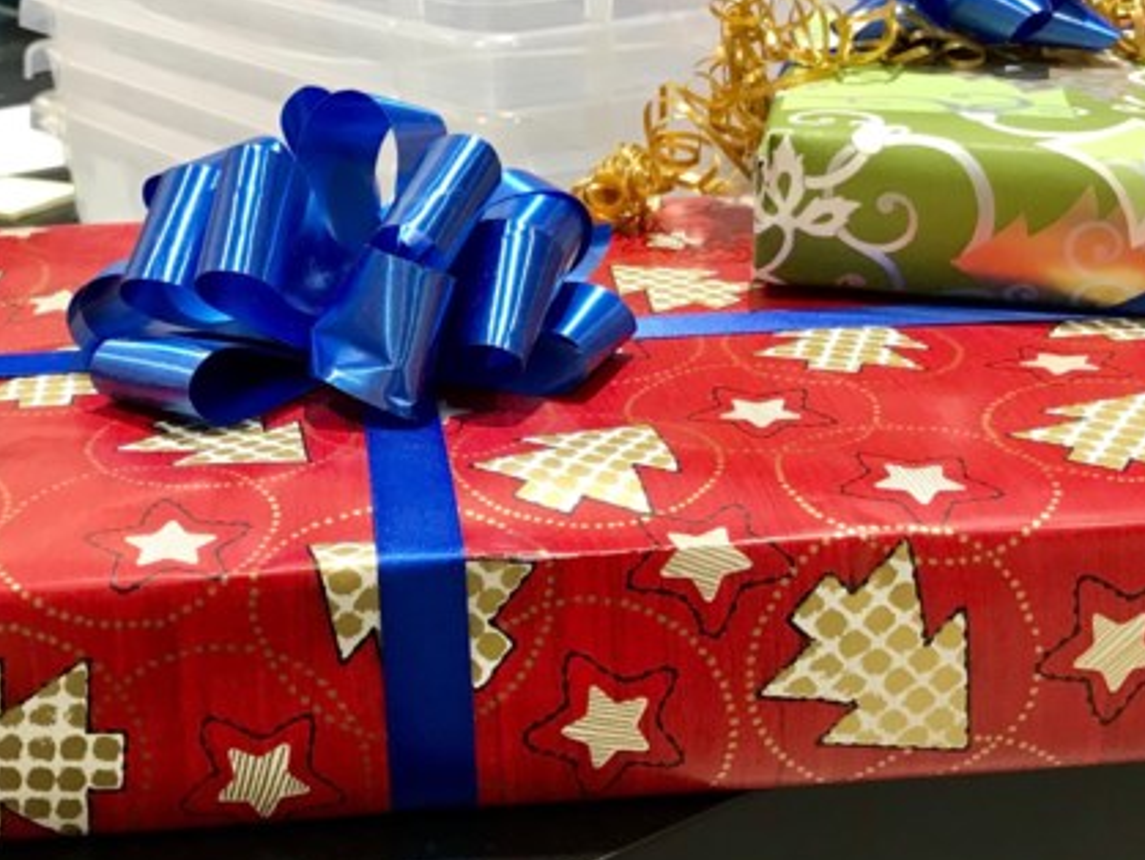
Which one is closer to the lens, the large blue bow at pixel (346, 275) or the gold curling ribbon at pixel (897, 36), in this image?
large blue bow
